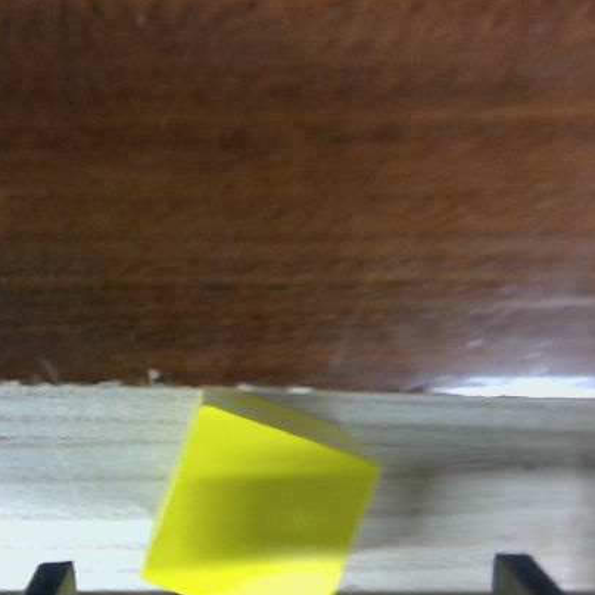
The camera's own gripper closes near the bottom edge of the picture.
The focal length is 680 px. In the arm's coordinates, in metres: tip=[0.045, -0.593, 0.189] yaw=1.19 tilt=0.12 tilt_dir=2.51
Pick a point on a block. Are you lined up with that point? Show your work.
Block: at (259, 517)
Spot straight below the gripper: (269, 535)
Error right in the picture ~ -0.002 m
Error up in the picture ~ 0.006 m
Picture right, in the arm's axes = (cos(yaw), sin(yaw)) = (cos(1.19), sin(1.19)) = (0.372, 0.928)
Picture up, in the arm's axes = (-sin(yaw), cos(yaw)) = (-0.928, 0.372)
Move = error right * picture right + error up * picture up = -0.002 * (0.372, 0.928) + 0.006 * (-0.928, 0.372) = (-0.006, 0.000) m
Goal = tip + move = (0.045, -0.593) + (-0.006, 0.000) = (0.039, -0.593) m
Distance to move = sqrt((-0.006)**2 + 0.000**2) = 0.006 m
Lined up (within 0.02 m)? 0.006 < 0.02, so yes
